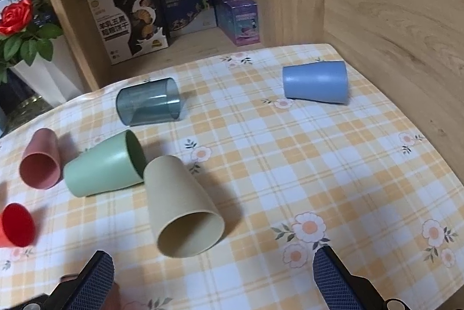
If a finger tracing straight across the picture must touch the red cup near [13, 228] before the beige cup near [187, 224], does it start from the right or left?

Left

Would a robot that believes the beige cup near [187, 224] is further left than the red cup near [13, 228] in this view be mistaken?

Yes

